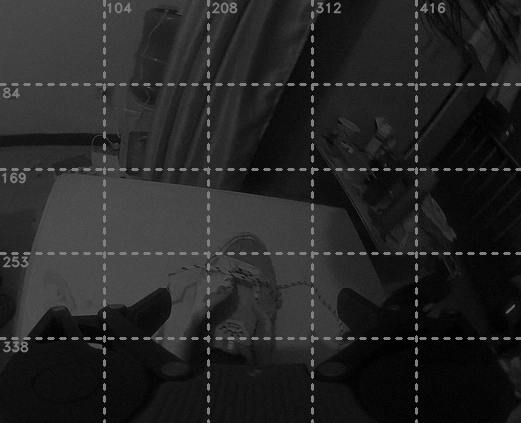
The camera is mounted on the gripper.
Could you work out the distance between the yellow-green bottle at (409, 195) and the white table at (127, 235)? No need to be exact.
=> 783 millimetres
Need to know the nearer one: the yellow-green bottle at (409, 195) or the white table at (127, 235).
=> the white table
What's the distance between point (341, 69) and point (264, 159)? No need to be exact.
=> 531 millimetres
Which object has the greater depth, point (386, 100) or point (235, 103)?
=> point (386, 100)
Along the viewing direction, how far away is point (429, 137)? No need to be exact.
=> 1266 millimetres
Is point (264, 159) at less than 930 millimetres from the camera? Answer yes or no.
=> no
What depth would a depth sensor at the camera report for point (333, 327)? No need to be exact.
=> 368 millimetres
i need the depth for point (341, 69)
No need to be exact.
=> 857 millimetres
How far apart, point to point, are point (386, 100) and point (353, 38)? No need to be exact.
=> 352 millimetres
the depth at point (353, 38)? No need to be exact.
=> 769 millimetres
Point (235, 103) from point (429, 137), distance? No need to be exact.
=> 1189 millimetres
